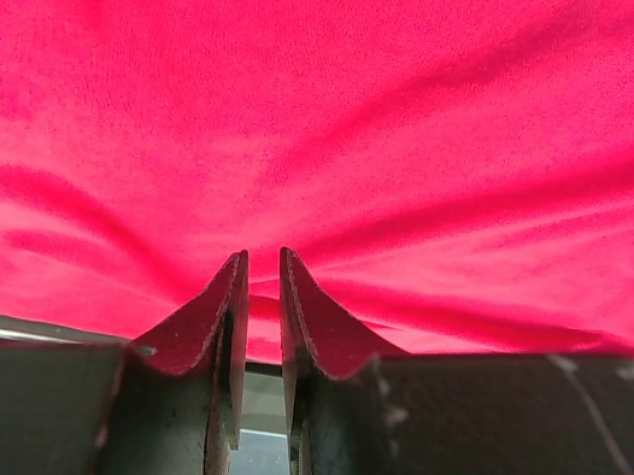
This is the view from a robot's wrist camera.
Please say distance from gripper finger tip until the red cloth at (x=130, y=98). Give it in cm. 7.6cm
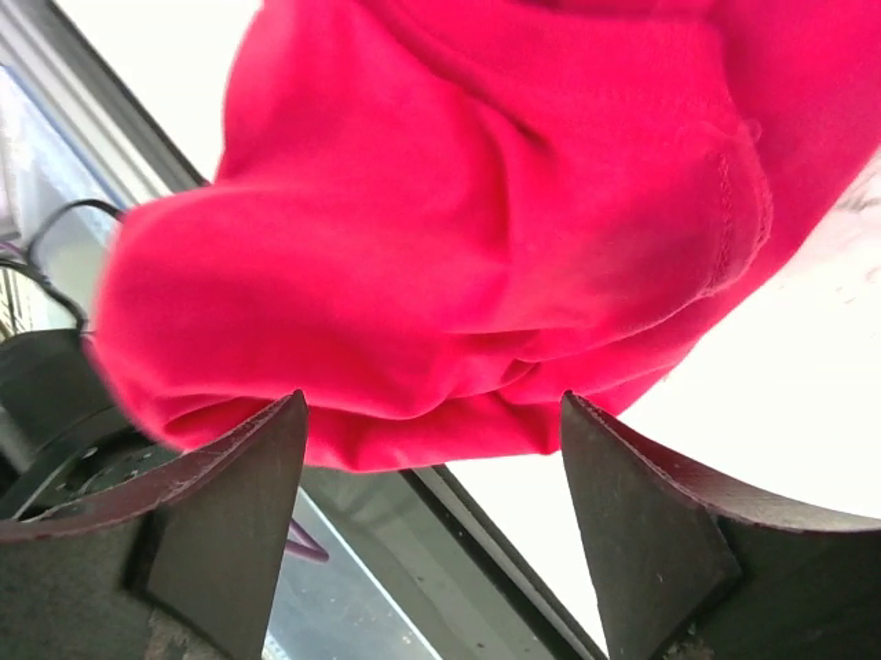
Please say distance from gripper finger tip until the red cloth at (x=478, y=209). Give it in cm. 5.5cm
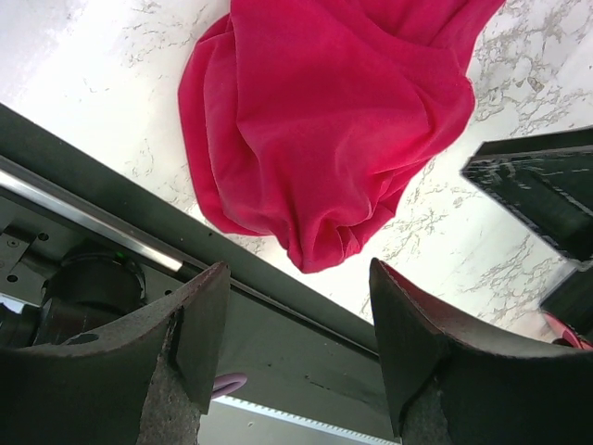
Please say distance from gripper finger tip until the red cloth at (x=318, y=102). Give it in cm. 12.3cm
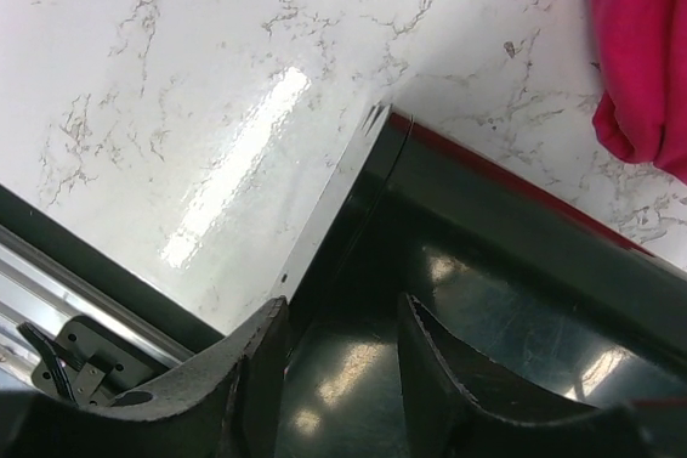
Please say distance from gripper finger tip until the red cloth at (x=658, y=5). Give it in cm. 25.1cm
